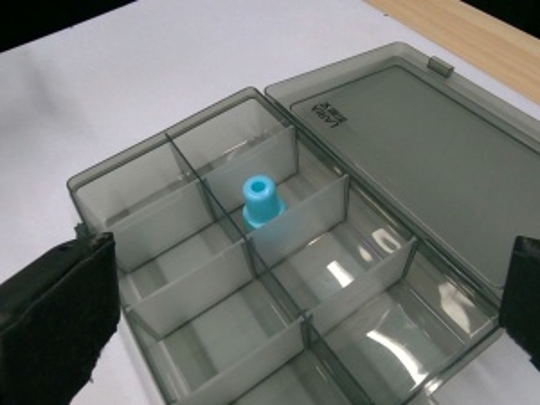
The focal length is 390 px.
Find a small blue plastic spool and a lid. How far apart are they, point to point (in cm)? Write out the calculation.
Small blue plastic spool: at (265, 206), depth ≈ 21.0 cm
Lid: at (488, 180), depth ≈ 23.6 cm
Difference across the image ≈ 13.6 cm
Depth difference = 23.6 - 21.0 = 2.6 cm
Total distance = √(difference across the image² + depth difference²) = √(13.6² + 2.6²) = 13.8 cm
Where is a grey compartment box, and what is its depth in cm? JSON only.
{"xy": [308, 319], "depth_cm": 16.6}
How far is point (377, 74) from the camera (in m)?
0.299
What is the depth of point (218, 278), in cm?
19.9
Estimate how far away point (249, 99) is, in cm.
25.8
